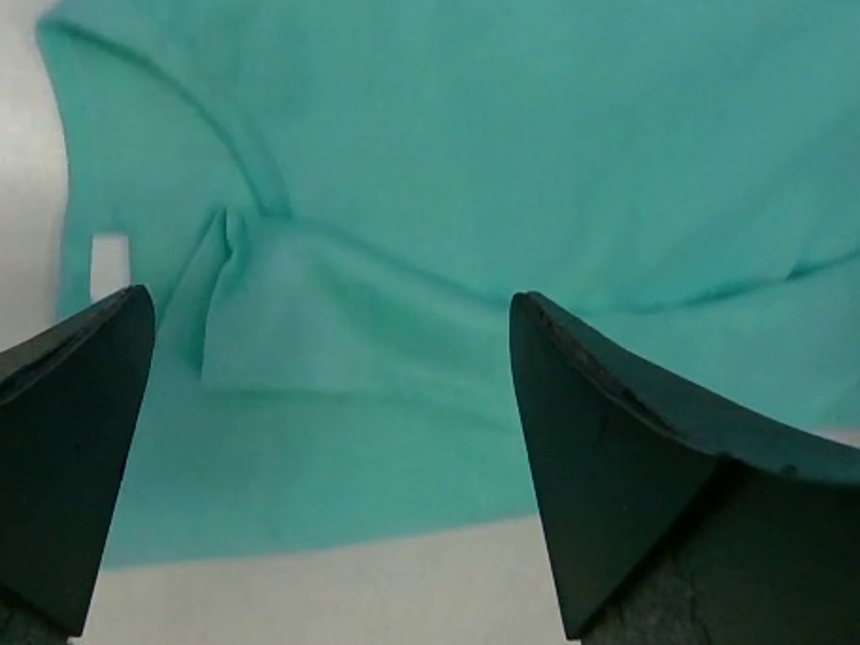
Q: lateral offset of the teal cloth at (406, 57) from the end effector's fingertips.
a) right by 2.3 centimeters b) left by 2.3 centimeters
a
Can you tell how far the teal cloth is from the camera?
a) 32.6 centimeters b) 20.8 centimeters
a
